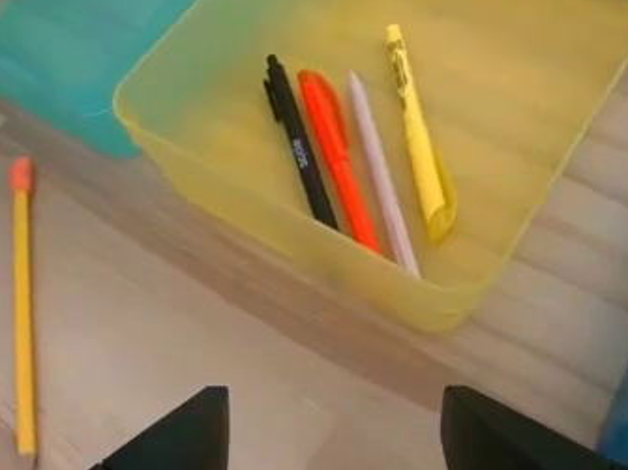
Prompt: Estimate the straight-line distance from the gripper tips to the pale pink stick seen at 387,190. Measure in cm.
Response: 21.3 cm

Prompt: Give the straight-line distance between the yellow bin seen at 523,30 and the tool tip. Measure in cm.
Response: 31.4 cm

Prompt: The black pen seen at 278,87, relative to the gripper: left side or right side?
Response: Left

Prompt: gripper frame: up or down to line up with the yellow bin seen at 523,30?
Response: Up

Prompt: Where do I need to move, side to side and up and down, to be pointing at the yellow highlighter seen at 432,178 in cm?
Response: Right 5.9 cm, up 0.8 cm

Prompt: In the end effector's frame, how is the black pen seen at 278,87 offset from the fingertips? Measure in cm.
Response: Left 1.8 cm, up 5.0 cm, forward 26.2 cm

